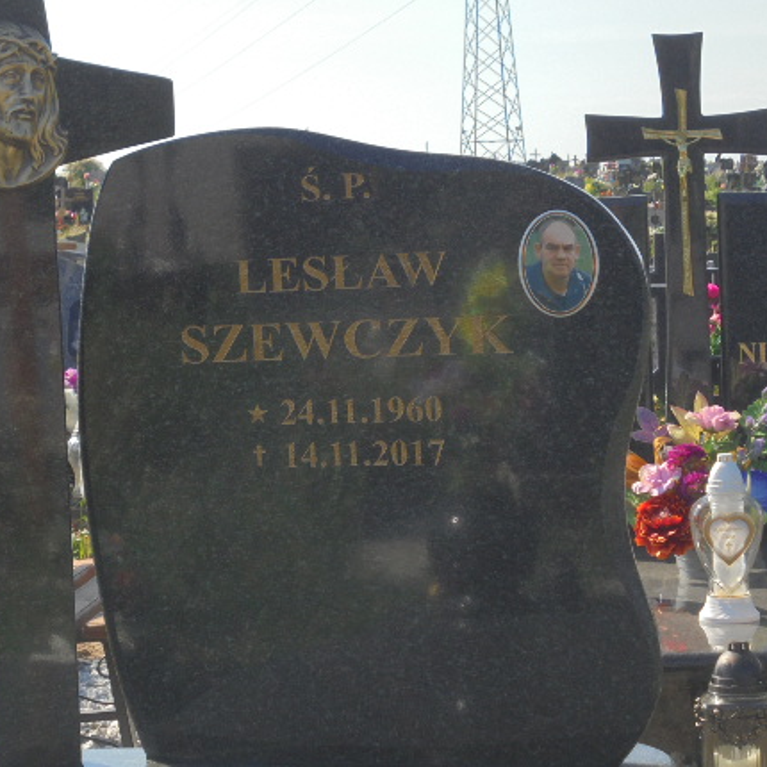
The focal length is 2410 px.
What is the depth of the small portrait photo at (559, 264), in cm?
280.0
